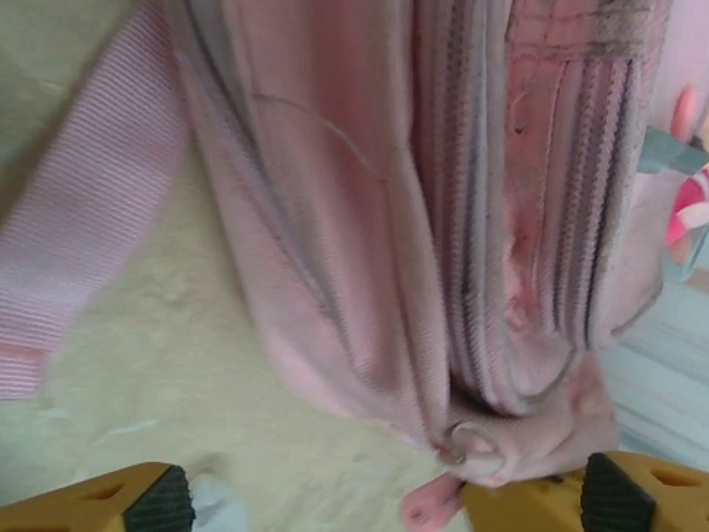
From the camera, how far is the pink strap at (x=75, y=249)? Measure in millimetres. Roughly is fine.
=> roughly 136 millimeters
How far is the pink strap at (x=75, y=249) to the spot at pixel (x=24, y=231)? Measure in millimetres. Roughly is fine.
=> roughly 13 millimeters
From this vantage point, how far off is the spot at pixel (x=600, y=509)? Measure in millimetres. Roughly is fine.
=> roughly 85 millimeters
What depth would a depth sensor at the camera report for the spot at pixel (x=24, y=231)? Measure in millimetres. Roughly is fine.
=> roughly 125 millimeters
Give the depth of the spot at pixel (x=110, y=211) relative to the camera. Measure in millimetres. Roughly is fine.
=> roughly 139 millimeters
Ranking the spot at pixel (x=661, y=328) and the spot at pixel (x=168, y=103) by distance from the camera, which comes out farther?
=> the spot at pixel (x=661, y=328)
